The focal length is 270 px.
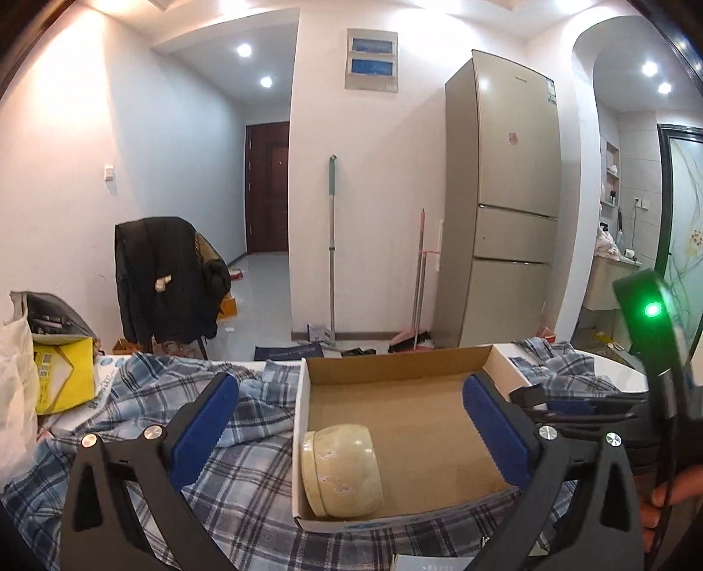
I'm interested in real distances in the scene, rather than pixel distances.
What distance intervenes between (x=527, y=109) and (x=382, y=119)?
840 millimetres

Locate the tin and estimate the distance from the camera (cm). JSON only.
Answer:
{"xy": [341, 470], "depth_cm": 13.9}

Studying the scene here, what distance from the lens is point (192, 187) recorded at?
92.23 inches

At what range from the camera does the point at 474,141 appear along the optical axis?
3.347 feet

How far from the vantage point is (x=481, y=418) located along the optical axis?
3.57 inches

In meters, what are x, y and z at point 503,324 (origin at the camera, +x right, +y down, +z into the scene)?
(0.822, 0.150, 1.291)

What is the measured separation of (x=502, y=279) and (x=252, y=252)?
3.905 metres

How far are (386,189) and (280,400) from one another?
4.761 feet

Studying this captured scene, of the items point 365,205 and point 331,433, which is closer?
point 331,433

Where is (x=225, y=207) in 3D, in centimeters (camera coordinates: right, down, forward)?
(-172.6, -122.2, 327.8)

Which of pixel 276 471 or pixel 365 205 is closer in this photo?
pixel 276 471

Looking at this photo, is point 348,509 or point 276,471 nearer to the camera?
point 348,509

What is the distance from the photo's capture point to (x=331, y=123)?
53.18 inches

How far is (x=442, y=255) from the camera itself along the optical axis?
1.596 meters

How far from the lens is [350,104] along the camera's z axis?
1.307 m

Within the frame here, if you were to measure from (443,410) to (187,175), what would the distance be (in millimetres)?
2955

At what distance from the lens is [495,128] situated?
36.53 inches

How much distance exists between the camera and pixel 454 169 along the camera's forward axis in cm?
130.2
